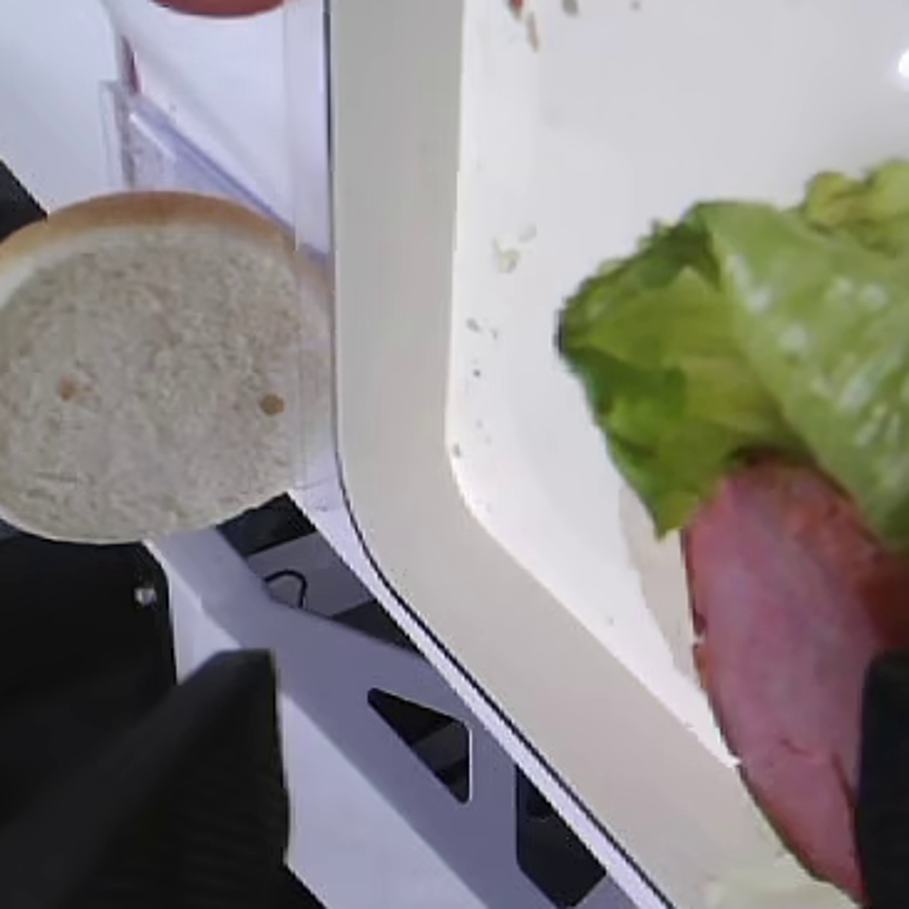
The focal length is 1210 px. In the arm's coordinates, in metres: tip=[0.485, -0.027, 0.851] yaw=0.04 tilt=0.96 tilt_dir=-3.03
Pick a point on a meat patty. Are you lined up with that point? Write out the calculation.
Meat patty: pixel (800, 597)
Where the gripper would land if lowered straight down: (862, 611)
Offset right in the image ≈ -0.011 m
Offset up in the image ≈ -0.006 m
Image right, in the arm's axes = (cos(yaw), sin(yaw)) = (cos(0.04), sin(0.04)) = (0.999, 0.040)
Image up, in the arm's axes = (-sin(yaw), cos(yaw)) = (-0.040, 0.999)
Move = offset right × image right + offset up × image up = -0.011 × (0.999, 0.040) + (-0.006) × (-0.040, 0.999) = (-0.011, -0.006) m
New position = tip + move = (0.485, -0.027) + (-0.011, -0.006) = (0.474, -0.033) m
Length of the move = √((-0.011)² + (-0.006)²) = 0.013 m
Lined up (within 0.02 m)? 0.013 < 0.02, so yes
